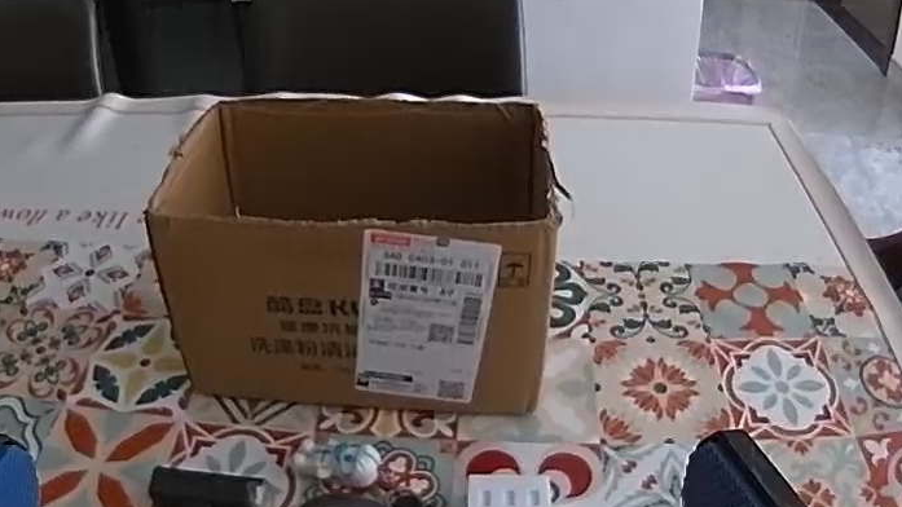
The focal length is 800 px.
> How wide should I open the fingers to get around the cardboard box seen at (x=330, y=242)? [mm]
231
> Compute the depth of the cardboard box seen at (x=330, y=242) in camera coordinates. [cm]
44.0
